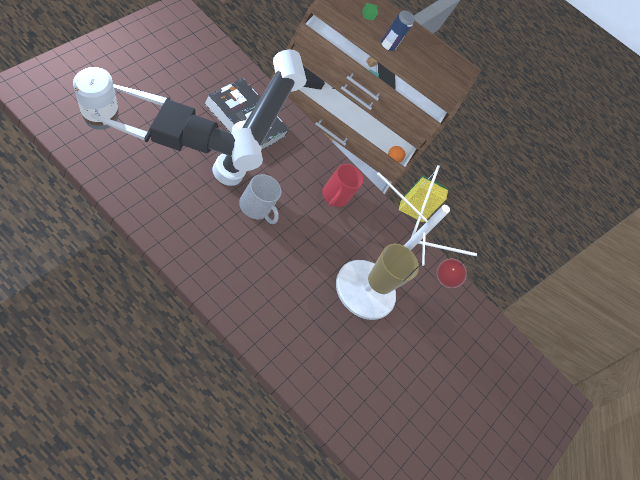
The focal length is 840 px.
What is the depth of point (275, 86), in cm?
170.7
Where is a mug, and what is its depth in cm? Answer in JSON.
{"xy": [342, 185], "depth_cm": 206.2}
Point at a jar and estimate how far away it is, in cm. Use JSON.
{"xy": [96, 96], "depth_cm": 164.2}
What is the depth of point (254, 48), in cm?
360.3
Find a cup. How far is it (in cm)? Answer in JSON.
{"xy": [397, 265], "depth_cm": 187.8}
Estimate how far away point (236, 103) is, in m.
2.12
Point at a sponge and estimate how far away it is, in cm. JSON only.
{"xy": [419, 196], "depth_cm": 199.2}
